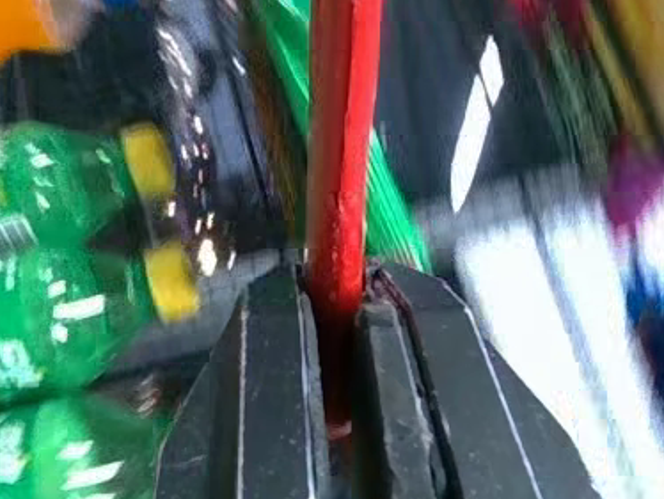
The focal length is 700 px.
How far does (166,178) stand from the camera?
324mm

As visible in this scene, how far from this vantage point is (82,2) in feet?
1.086

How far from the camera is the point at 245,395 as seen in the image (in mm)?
67

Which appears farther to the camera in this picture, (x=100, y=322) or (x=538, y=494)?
(x=100, y=322)

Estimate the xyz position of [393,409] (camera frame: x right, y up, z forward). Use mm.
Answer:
(6, -15, 69)

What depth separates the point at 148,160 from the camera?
31.9cm

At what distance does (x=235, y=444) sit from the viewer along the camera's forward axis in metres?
0.063

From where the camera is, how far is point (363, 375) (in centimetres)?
7.6

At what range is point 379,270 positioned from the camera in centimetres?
8.9

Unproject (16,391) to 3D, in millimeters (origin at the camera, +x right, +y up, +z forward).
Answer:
(-125, -57, 267)

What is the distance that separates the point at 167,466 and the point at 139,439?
0.217m

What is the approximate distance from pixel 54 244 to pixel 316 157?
0.817 feet

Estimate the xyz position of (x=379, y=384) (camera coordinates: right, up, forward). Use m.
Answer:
(0.004, -0.013, 0.071)

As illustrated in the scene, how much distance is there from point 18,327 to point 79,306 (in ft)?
0.086

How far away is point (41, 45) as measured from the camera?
12.73 inches

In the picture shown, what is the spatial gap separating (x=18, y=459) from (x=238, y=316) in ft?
0.694

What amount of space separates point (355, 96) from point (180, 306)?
0.781 ft

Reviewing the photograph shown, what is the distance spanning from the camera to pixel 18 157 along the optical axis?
28.5 centimetres
